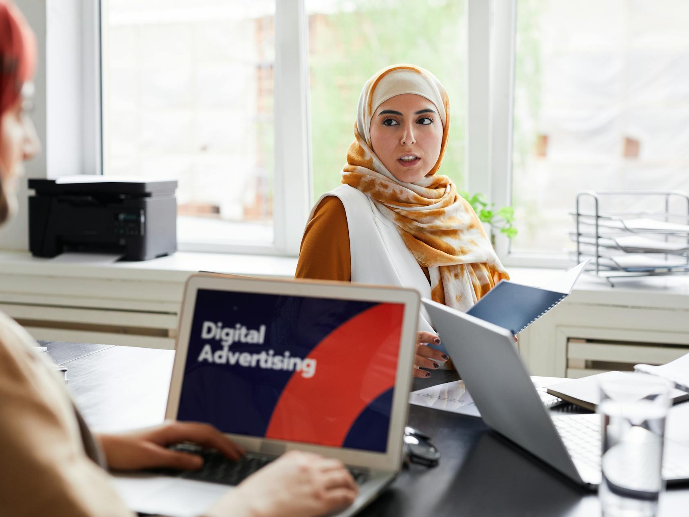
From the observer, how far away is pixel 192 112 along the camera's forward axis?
3297mm

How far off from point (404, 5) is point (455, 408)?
7.08 feet

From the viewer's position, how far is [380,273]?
1.83 m

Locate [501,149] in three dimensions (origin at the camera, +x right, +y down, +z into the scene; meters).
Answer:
(0.64, -0.44, 2.91)

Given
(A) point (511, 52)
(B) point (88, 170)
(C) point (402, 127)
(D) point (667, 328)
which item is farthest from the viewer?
(B) point (88, 170)

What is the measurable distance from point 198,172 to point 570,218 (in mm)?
1647

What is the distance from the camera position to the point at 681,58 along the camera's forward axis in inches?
106

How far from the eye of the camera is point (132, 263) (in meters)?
2.89

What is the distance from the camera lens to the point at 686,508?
84 centimetres

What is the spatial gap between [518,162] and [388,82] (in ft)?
3.86

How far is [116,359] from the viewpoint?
4.90ft

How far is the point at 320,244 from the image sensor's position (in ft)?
6.04

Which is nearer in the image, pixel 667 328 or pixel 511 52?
pixel 667 328

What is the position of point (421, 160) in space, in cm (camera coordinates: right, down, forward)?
(21, -26, 193)

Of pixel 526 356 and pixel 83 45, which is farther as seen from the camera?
pixel 83 45

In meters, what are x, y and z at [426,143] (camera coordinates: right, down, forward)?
(0.22, -0.31, 1.91)

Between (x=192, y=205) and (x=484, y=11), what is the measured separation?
154 centimetres

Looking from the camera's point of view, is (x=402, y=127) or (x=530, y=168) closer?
(x=402, y=127)

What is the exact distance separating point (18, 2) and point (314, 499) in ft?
9.76

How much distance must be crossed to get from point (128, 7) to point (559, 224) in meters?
2.14

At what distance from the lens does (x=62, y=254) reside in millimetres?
3000

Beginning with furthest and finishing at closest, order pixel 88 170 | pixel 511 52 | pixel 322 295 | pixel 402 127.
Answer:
pixel 88 170, pixel 511 52, pixel 402 127, pixel 322 295

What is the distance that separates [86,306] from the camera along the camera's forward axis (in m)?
2.96
